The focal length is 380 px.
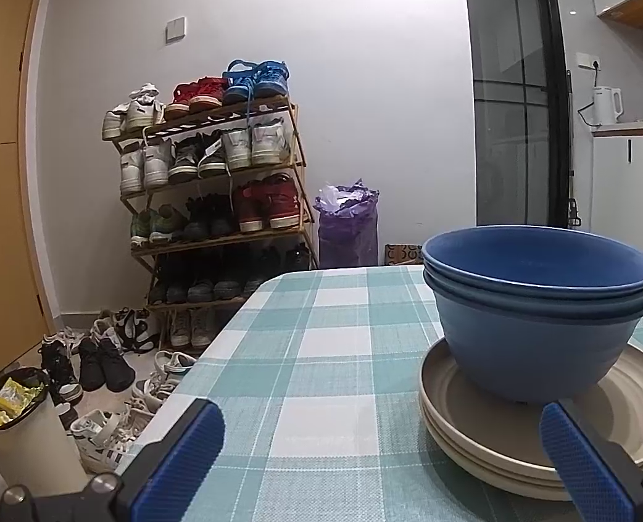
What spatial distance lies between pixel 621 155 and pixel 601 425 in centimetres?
201.5

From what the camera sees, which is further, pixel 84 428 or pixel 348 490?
pixel 84 428

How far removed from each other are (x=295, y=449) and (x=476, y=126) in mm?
2072

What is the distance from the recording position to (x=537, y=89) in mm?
1778

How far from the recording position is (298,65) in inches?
52.08

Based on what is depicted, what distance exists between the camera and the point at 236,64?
1.180m

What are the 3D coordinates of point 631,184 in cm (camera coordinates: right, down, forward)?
(154.1, -43.6, 141.9)

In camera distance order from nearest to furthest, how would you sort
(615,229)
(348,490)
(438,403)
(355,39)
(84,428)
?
1. (348,490)
2. (438,403)
3. (84,428)
4. (355,39)
5. (615,229)

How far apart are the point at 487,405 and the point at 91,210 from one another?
188.6cm

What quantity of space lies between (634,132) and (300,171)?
1647mm

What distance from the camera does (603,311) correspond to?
0.150 m

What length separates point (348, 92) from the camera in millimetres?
1324

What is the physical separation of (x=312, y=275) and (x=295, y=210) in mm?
589

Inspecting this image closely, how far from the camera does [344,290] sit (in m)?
0.572

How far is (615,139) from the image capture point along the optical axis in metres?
1.513

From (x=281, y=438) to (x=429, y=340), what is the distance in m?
0.200

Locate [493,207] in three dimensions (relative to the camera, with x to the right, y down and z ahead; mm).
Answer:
(974, -322, 2003)

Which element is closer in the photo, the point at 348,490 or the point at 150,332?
the point at 348,490

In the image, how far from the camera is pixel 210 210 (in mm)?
1290

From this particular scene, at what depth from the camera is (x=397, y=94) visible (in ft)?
4.272

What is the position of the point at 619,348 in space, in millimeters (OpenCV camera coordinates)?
(175, 50, 168)

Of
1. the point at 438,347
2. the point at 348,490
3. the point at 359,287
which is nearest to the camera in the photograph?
the point at 348,490
